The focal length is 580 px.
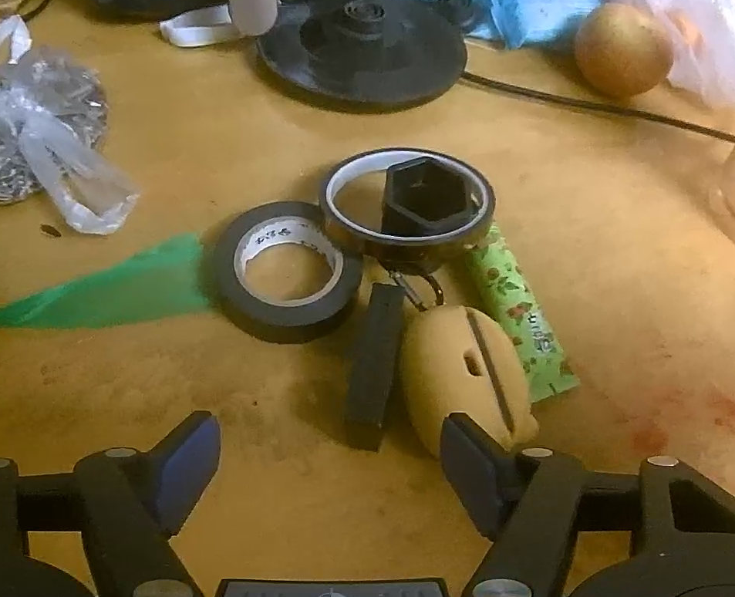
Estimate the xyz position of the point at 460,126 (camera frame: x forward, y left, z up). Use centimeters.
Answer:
(33.9, -5.7, 10.5)

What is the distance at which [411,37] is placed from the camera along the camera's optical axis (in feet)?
1.17

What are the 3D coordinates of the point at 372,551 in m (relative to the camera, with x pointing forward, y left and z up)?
(0.211, -0.003, -0.099)

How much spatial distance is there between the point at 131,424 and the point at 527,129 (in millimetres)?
286

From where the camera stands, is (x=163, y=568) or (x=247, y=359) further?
(x=247, y=359)

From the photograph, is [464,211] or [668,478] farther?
[464,211]

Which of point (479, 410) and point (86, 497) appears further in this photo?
point (479, 410)

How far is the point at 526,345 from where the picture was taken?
0.811 feet

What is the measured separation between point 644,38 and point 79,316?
15.05 inches

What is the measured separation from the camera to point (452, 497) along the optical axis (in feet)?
0.74

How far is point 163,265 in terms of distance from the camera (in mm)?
264

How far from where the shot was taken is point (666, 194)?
0.34 m

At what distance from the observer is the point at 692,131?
37.6 cm

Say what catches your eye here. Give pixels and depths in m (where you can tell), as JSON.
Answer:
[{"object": "black tape roll", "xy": [286, 281], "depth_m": 0.263}, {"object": "tan round pouch", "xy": [463, 385], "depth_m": 0.210}, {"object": "green printed packet", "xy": [521, 311], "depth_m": 0.253}, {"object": "amber tape ring", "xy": [336, 196]}, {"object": "black bar", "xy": [375, 365], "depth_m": 0.223}, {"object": "round fruit", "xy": [622, 49], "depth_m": 0.338}]

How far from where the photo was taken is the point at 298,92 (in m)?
0.34

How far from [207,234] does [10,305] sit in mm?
105

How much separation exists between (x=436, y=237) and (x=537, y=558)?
18.7cm

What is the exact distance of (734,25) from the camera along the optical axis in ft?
1.05
